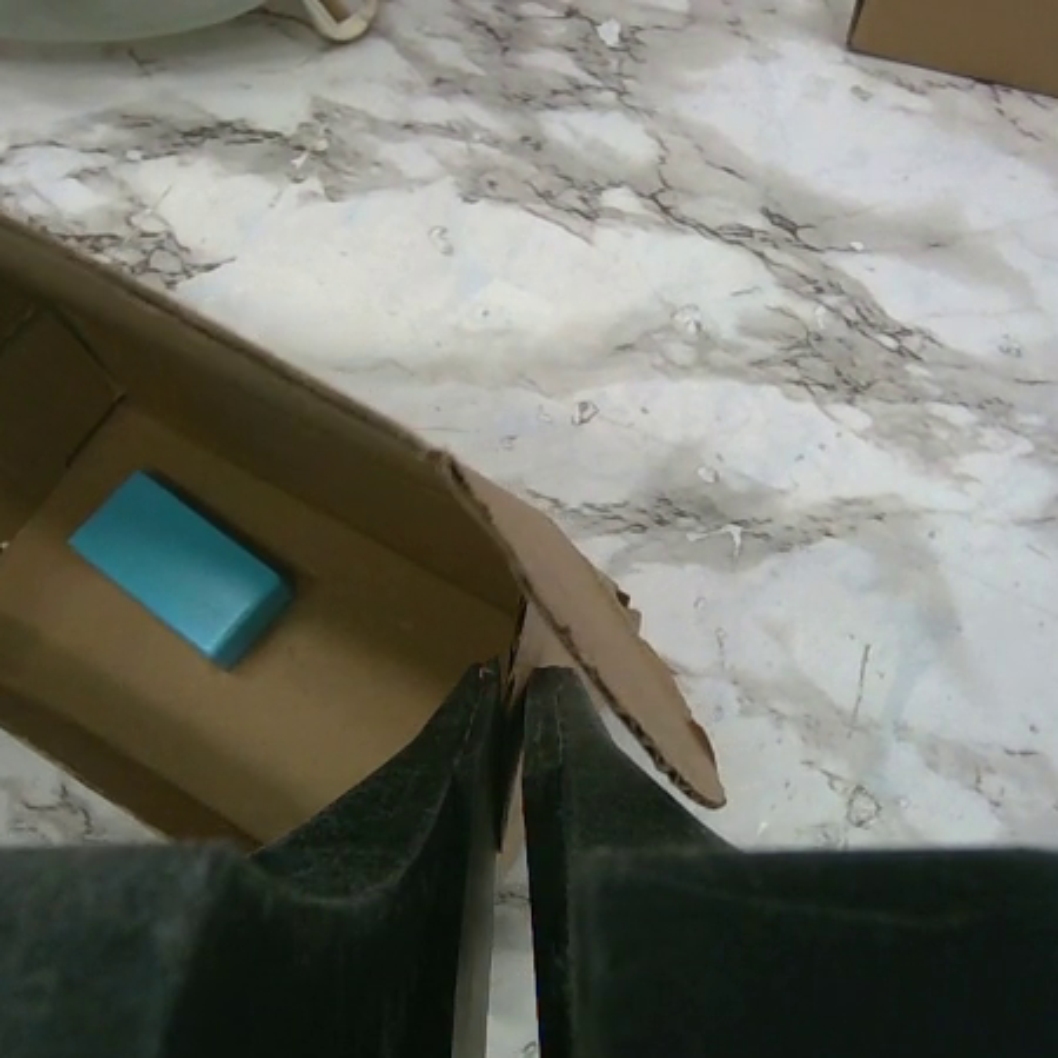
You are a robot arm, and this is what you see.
Exceeds 1.5 cm in width: the blue block? Answer yes or no. -> yes
how long is the blue block actually, not in the image -> about 5.7 cm
